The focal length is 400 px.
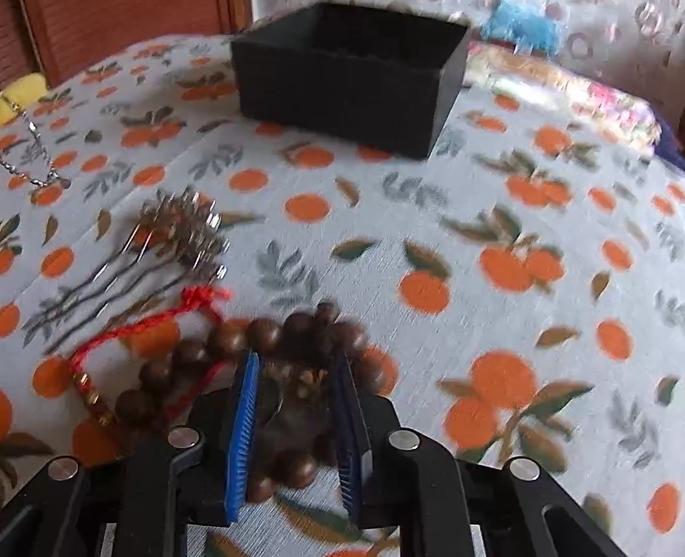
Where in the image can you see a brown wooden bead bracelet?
[257,340]

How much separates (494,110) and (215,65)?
0.799 feet

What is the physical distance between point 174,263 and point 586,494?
7.63 inches

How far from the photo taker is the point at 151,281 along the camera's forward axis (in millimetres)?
159

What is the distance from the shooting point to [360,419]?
3.49 inches

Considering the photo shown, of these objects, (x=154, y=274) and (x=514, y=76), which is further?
(x=514, y=76)

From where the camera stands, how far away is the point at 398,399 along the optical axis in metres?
0.13

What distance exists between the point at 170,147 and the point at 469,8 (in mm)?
1980

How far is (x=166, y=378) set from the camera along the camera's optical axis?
12.3cm

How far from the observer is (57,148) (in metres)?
0.23

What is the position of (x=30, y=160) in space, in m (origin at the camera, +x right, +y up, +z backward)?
(-0.235, 0.090, -0.223)

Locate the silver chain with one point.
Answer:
(29,147)

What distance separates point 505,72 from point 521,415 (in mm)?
1215

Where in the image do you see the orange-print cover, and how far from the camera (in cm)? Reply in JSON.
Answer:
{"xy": [521, 231], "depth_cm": 18.5}

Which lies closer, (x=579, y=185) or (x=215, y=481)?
(x=215, y=481)

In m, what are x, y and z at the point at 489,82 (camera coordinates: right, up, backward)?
(0.438, 0.552, -0.986)

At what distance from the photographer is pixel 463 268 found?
6.67 inches

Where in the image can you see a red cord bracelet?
(141, 334)

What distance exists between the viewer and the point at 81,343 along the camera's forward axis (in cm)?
13.7

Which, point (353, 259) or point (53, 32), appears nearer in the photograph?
point (353, 259)

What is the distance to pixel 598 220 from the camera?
19.5 centimetres
